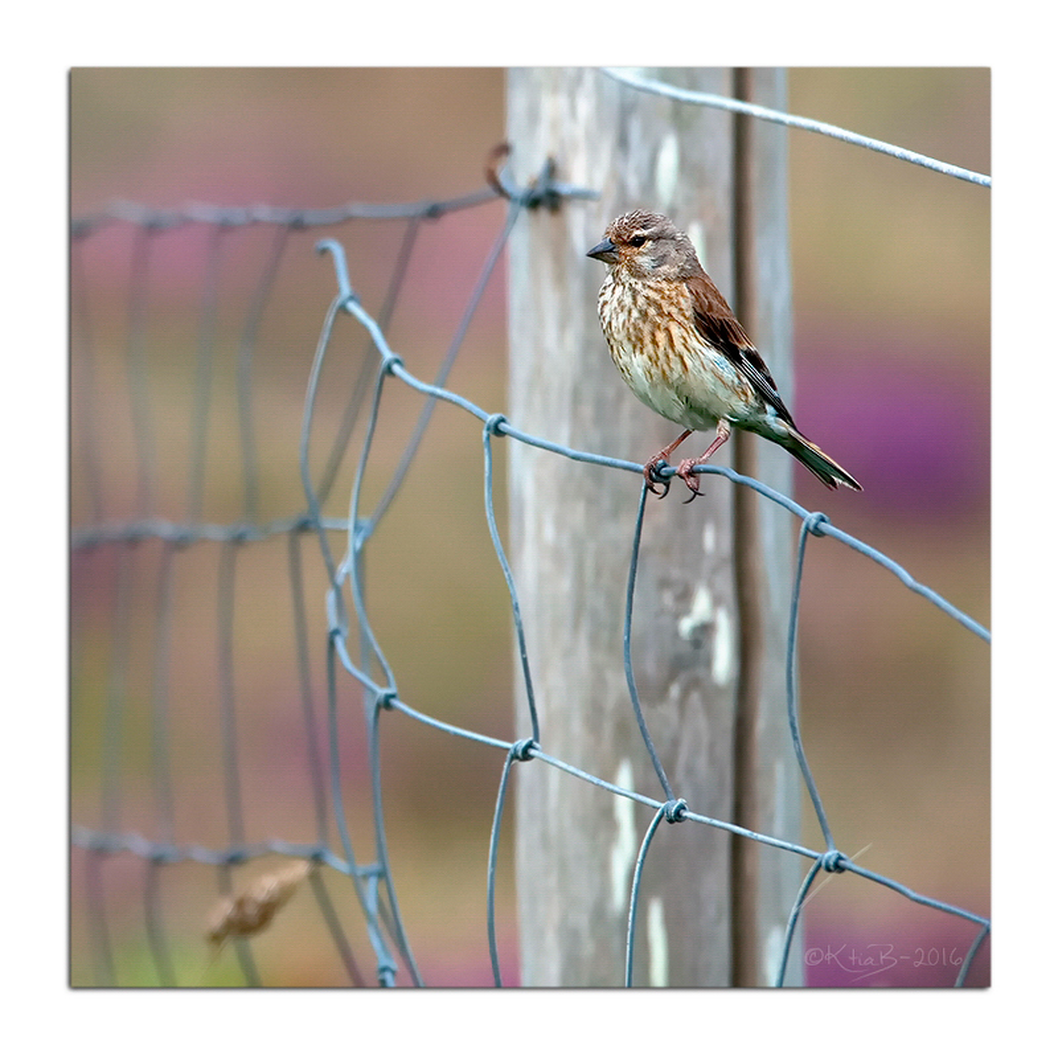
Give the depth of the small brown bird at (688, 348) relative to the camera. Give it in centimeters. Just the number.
67.9
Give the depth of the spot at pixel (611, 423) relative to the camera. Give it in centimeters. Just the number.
69.8
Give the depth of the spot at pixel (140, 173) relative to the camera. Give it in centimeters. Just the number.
86.2
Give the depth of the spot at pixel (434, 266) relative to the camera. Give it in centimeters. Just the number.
100.2
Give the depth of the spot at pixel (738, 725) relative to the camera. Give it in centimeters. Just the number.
71.1
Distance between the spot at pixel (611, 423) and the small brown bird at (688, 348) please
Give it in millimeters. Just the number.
41
